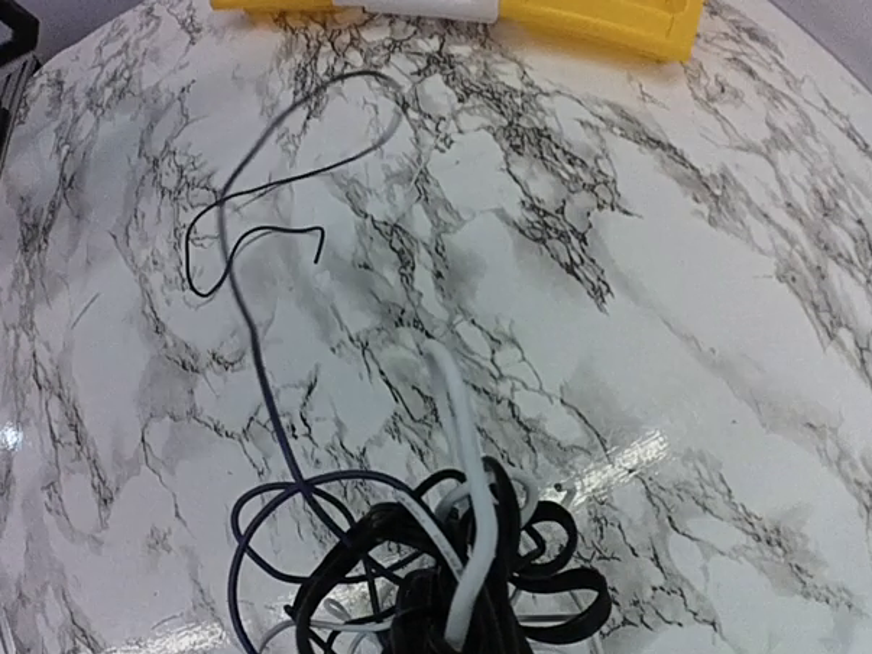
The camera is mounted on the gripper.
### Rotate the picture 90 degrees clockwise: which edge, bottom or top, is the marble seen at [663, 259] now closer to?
bottom

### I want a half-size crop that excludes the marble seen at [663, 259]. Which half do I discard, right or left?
right

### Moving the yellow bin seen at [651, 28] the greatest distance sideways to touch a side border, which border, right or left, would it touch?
left

